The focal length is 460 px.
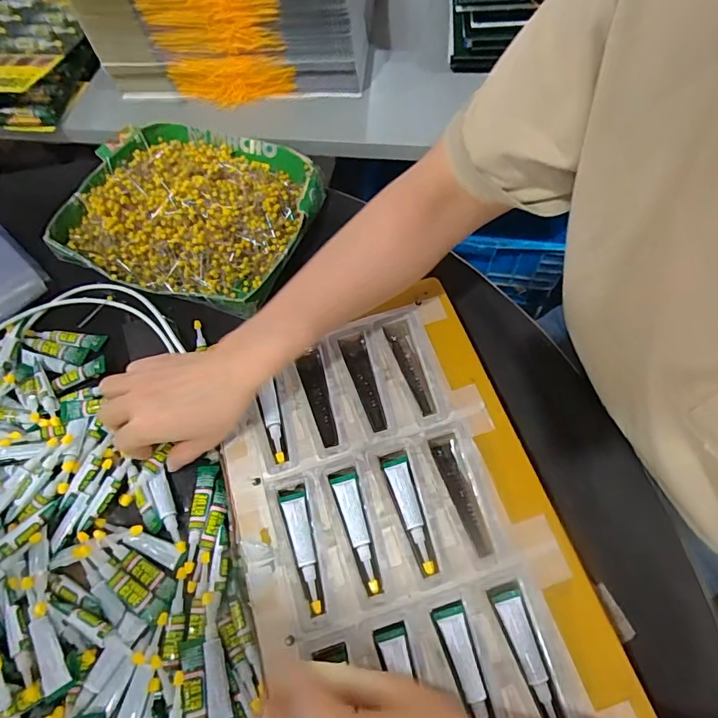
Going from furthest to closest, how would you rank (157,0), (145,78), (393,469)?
(145,78)
(157,0)
(393,469)

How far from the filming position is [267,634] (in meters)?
0.32

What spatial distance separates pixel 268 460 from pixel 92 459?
16.4cm

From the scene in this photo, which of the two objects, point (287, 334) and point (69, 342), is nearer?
point (287, 334)

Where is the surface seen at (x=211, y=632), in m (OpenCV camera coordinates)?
(-0.108, 0.199, 0.338)

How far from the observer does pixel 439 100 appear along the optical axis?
2.093 feet

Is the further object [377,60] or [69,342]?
[377,60]

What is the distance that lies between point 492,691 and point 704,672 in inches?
6.41

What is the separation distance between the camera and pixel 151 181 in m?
0.53

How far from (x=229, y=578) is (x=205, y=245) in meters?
0.32

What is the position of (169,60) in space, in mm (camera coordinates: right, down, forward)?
(-250, -392, 611)

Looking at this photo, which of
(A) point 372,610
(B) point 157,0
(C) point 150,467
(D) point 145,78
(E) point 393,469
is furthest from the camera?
(D) point 145,78

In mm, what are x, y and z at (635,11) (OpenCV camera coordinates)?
(112, -140, 187)

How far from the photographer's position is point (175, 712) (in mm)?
315

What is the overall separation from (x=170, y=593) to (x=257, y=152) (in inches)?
18.85

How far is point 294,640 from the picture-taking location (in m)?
0.32

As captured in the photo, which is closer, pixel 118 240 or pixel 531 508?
pixel 531 508

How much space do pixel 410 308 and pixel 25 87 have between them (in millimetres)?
620

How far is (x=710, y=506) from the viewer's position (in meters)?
0.31

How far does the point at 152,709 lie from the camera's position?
1.049 ft

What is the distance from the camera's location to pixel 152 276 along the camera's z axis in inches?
19.50

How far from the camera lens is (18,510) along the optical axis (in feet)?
1.26

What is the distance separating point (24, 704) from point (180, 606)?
0.365 ft
